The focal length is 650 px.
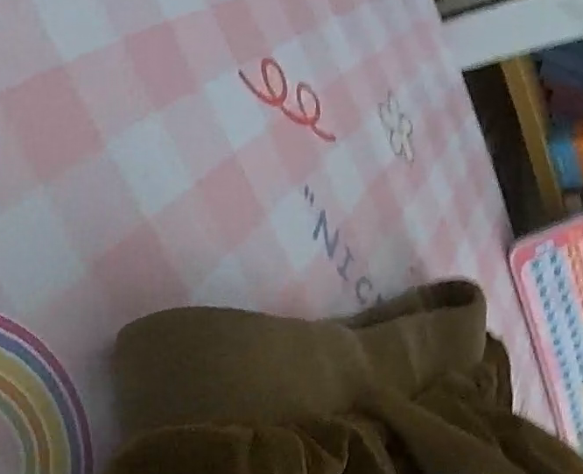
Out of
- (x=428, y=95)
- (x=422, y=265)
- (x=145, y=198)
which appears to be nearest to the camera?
(x=145, y=198)

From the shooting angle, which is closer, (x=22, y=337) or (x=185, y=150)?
(x=22, y=337)

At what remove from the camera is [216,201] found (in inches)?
8.50

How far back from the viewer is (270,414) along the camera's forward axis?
164 millimetres

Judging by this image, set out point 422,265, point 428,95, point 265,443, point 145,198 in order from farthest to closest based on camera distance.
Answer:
point 428,95
point 422,265
point 145,198
point 265,443

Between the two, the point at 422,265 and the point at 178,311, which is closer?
the point at 178,311

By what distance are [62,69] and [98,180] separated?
34 millimetres

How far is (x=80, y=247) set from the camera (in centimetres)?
16.6

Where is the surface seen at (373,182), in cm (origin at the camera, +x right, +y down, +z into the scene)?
(3.9, -2.7, 31.6)

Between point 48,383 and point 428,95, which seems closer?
point 48,383

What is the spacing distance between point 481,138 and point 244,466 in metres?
0.408

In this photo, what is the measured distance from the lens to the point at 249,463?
0.132 m

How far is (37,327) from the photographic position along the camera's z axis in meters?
0.150

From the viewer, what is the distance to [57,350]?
0.502 ft

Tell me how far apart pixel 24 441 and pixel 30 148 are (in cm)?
7.3

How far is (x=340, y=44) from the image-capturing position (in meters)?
0.320

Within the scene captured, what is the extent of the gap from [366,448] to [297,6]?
0.205 m

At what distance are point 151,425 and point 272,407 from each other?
0.104 ft

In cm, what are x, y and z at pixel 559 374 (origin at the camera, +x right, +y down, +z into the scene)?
(22.8, 11.2, 51.3)

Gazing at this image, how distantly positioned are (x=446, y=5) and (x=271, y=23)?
271 mm

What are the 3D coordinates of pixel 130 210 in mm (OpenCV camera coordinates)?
(-46, -8, 184)

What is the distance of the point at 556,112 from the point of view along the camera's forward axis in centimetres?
53.3

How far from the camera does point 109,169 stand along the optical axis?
0.180 m
